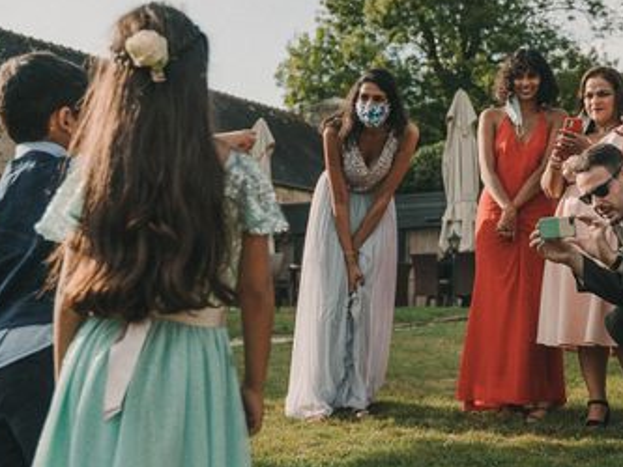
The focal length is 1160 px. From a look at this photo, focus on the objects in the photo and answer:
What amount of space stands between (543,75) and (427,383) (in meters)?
2.91

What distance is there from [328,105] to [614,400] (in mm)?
35471

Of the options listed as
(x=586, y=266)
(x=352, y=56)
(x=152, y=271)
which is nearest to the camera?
(x=152, y=271)

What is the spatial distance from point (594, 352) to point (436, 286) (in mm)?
14974

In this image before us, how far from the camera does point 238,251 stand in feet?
10.1

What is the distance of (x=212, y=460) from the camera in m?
2.90

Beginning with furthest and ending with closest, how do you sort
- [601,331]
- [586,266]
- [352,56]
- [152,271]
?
1. [352,56]
2. [601,331]
3. [586,266]
4. [152,271]

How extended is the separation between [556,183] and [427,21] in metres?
32.2

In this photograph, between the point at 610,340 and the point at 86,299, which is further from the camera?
the point at 610,340

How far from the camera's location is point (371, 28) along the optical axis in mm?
39984

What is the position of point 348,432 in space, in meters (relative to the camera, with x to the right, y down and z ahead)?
(0.22, 1.19, 6.89)

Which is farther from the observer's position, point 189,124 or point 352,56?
point 352,56

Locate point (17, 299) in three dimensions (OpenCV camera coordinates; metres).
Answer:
(-0.93, 0.21, 3.78)

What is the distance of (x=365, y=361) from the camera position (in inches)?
304

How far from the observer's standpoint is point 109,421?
2.87 m

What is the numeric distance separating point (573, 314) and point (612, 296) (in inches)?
41.1

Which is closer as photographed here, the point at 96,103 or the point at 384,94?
the point at 96,103

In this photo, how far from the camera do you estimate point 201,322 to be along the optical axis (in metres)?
2.98

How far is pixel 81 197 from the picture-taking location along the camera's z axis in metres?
3.01

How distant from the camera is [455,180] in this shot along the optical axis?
1800 cm

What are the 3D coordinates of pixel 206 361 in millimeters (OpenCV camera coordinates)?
(-264, 325, 2965)

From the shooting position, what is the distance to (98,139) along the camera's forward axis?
9.97 feet

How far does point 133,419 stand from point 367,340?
4.98m
